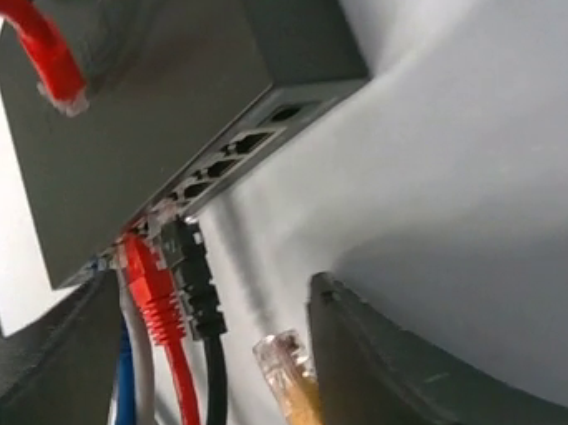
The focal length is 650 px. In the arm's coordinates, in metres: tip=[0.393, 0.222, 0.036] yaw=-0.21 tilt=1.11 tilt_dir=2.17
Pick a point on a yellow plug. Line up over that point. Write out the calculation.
Yellow plug: at (286, 382)
Going straight down, the gripper lands at: (284, 269)
Offset right in the image ~ 0.019 m
Offset up in the image ~ -0.018 m
Image right, in the arm's axes = (cos(yaw), sin(yaw)) = (cos(-0.21), sin(-0.21)) = (0.978, -0.208)
Image up, in the arm's axes = (-sin(yaw), cos(yaw)) = (0.208, 0.978)
Move = offset right * image right + offset up * image up = 0.019 * (0.978, -0.208) + (-0.018) * (0.208, 0.978) = (0.015, -0.022) m
Target = tip + move = (0.393, 0.222) + (0.015, -0.022) = (0.408, 0.200) m
Distance to move = sqrt(0.015**2 + (-0.022)**2) = 0.027 m
Lined up to begin with (within 0.02 m)? 0.027 >= 0.02, so no
